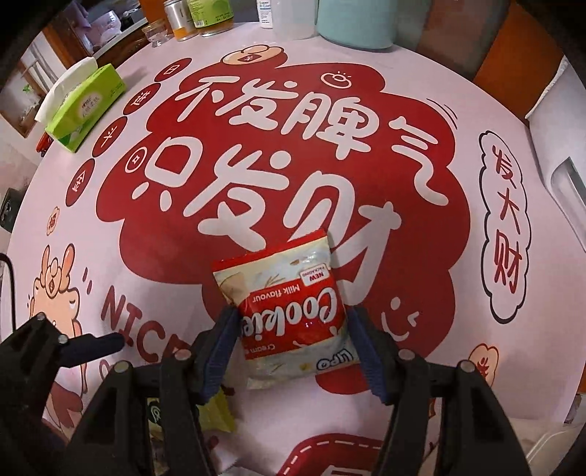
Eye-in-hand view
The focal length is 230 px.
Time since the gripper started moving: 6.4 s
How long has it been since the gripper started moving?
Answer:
It has been 6.4 s since the gripper started moving.
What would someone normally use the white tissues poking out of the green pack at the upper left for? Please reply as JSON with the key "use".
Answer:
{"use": "wiping hands, faces or small spills"}
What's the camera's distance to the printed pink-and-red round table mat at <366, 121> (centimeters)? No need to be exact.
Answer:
16 cm.
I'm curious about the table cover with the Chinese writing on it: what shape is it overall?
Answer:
Round
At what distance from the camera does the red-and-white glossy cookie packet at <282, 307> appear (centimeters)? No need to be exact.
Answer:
11 cm.
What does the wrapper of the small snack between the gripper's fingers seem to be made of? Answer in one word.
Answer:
Plastic
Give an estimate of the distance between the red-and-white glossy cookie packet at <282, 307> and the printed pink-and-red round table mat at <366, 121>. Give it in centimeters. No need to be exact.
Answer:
16 cm.
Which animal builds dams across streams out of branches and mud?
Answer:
Beavers build dams across streams out of branches and mud.
